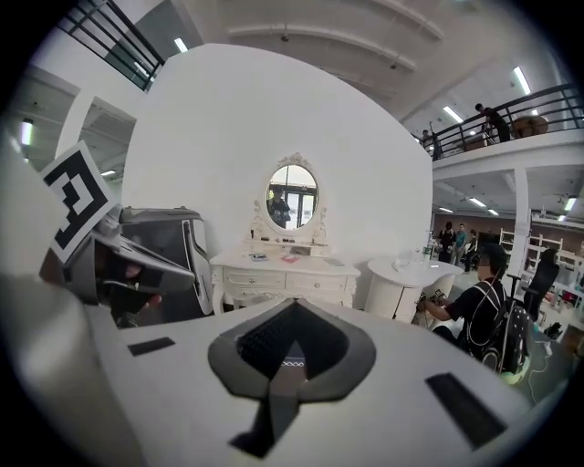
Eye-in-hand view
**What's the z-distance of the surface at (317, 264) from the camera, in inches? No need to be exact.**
36 inches.

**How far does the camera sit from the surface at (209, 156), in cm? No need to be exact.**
100 centimeters.

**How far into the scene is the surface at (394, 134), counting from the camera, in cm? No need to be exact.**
114 centimeters.

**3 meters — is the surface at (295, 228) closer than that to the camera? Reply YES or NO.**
YES.

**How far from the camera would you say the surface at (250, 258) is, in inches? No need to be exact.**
35 inches.

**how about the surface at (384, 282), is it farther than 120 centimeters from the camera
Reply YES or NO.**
NO.

